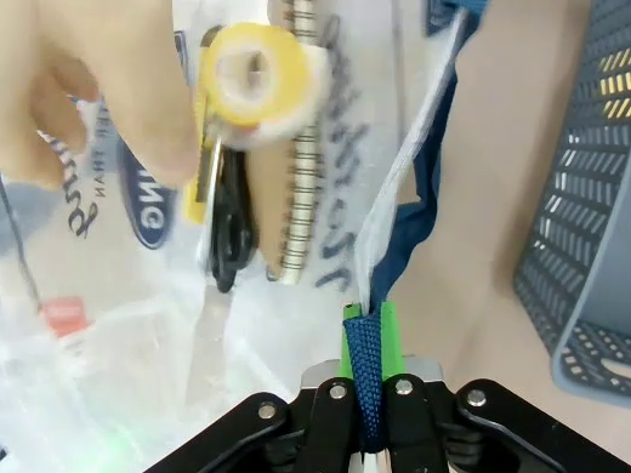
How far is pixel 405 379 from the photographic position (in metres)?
0.107

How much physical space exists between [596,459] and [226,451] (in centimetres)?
7.9

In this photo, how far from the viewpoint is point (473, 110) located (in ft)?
1.026

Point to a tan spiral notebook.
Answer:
(282, 191)

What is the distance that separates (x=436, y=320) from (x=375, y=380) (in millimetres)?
243

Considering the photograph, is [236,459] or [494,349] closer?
[236,459]

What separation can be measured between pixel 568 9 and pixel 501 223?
190mm

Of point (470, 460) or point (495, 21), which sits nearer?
point (470, 460)

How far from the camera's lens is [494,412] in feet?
0.296

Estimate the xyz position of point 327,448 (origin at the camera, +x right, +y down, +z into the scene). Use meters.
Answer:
(0.003, 0.044, 0.085)

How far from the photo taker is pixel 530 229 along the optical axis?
1.016ft

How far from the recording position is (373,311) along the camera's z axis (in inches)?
5.05

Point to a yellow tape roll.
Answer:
[257, 69]

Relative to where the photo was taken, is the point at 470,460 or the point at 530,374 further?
the point at 530,374

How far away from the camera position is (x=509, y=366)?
1.099 ft

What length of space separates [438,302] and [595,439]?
0.736 feet

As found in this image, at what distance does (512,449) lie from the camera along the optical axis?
3.30 inches

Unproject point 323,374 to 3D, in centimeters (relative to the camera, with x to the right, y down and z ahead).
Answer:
(0.2, 3.8, 11.7)

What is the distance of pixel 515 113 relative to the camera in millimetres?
308
